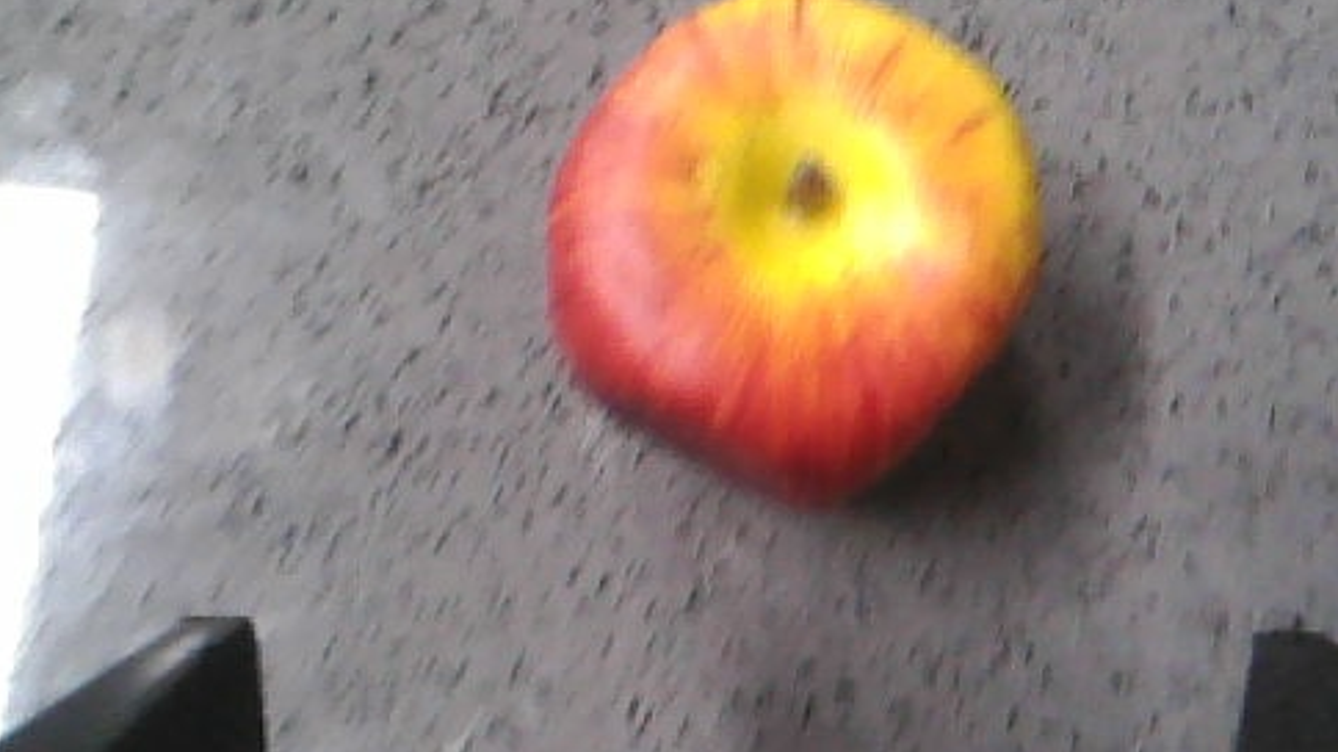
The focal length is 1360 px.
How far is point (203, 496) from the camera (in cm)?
22.0
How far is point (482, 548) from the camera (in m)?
0.221
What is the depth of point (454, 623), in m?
0.218
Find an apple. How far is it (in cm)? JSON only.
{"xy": [794, 258], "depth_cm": 17.1}
